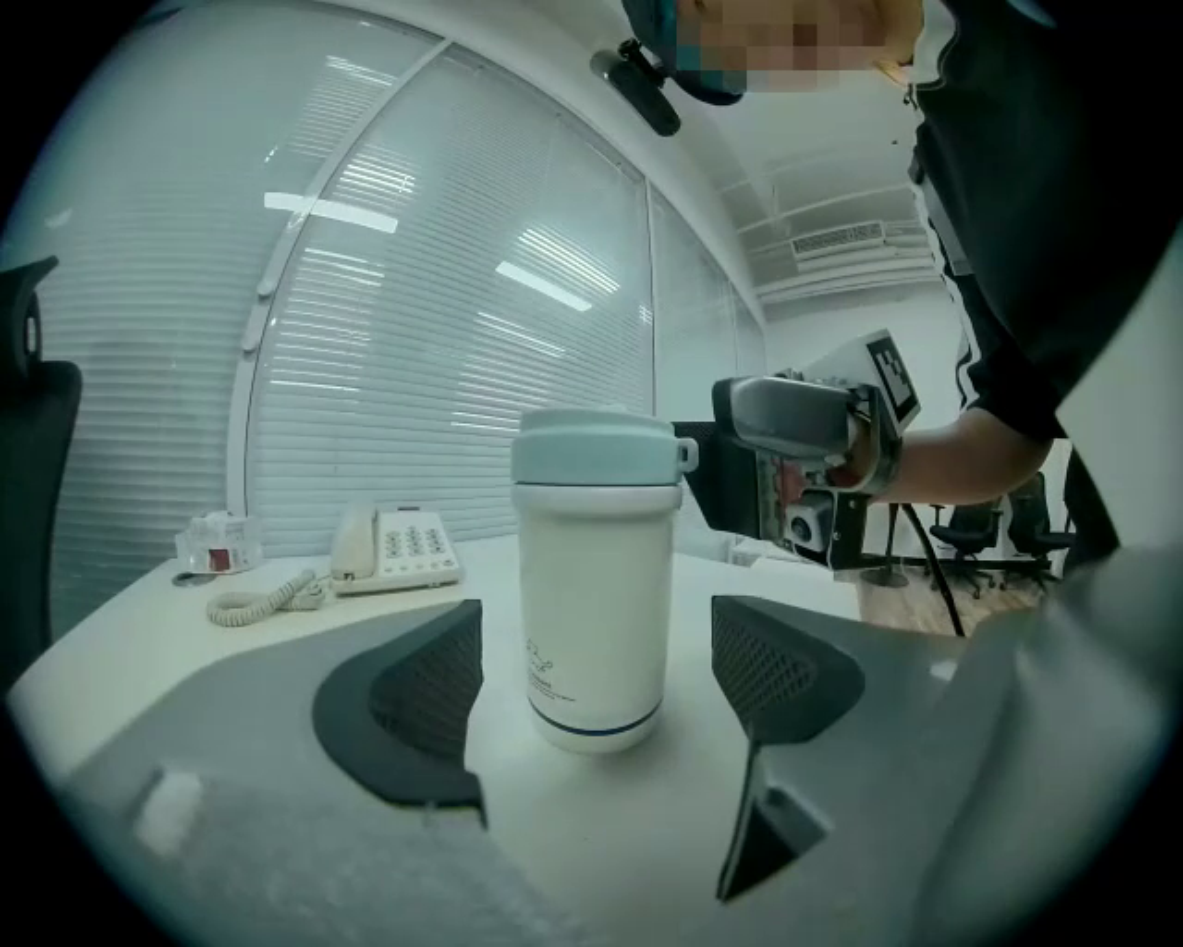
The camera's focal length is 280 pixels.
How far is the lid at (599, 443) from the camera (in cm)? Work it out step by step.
Real size ≈ 3.2 cm
Edge pixels: (599, 409), (599, 483)
Apparent size = 483 − 409 = 74 px
Distance = focal length × real size / apparent size = 280 × 3.2 / 74 = 12.1 cm
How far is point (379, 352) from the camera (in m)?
0.42
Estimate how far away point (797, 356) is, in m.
2.32
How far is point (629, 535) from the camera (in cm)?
11.8
